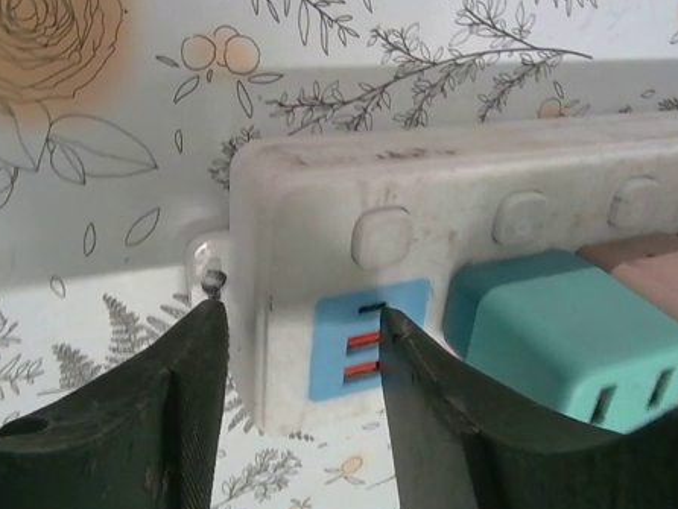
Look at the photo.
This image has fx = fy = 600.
### Does pixel (189, 210) lie beyond 0.2 m of the camera?
A: Yes
B: No
B: No

### Judging from the image, how far is pixel (581, 260) from pixel (307, 242)?
A: 0.170 m
B: 0.079 m
B: 0.079 m

### Along the viewing direction, how far away is pixel (212, 324)?
A: 0.129 m
B: 0.252 m
A: 0.129 m

### Pixel (380, 467) closer than 0.4 m to the lens?
A: Yes
B: No
A: Yes

### What's the depth of pixel (263, 307) in this frame?
A: 0.088 m
B: 0.140 m
B: 0.140 m

